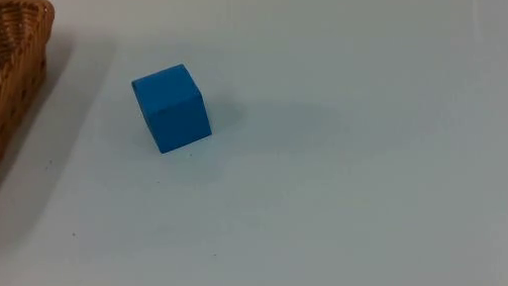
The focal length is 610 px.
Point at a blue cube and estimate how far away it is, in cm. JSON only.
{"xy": [169, 96], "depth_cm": 52.7}
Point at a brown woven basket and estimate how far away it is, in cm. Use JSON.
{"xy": [7, 26], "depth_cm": 62.8}
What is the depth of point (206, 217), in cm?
50.3
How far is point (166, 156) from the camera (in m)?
0.552
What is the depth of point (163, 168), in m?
0.543
